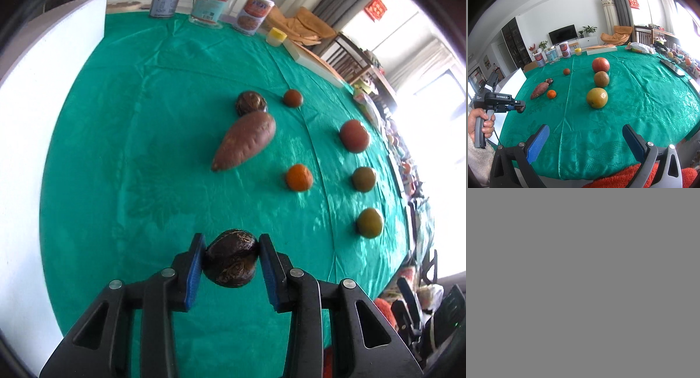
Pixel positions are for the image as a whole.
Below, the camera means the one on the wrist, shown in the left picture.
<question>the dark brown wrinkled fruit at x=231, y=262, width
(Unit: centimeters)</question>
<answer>Probably around 3.2 cm.</answer>
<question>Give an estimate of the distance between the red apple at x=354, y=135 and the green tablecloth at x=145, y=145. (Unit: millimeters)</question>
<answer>roughly 325 mm</answer>
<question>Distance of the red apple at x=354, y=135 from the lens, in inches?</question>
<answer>It's 10.1 in away.</answer>
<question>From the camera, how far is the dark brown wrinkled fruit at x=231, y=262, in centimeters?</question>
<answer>The camera is 10.0 cm from the dark brown wrinkled fruit at x=231, y=262.</answer>
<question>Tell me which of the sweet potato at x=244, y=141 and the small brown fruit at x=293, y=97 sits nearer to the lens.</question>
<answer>Going with the sweet potato.</answer>
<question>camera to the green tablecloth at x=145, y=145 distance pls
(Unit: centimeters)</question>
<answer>Depth: 14.5 cm.</answer>
